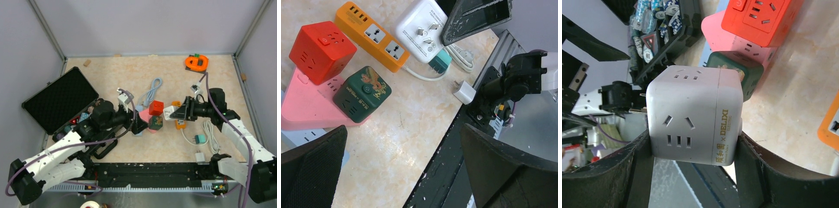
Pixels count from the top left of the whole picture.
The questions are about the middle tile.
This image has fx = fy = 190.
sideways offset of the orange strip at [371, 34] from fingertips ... left by 64 millimeters
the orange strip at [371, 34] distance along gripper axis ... 255 millimeters
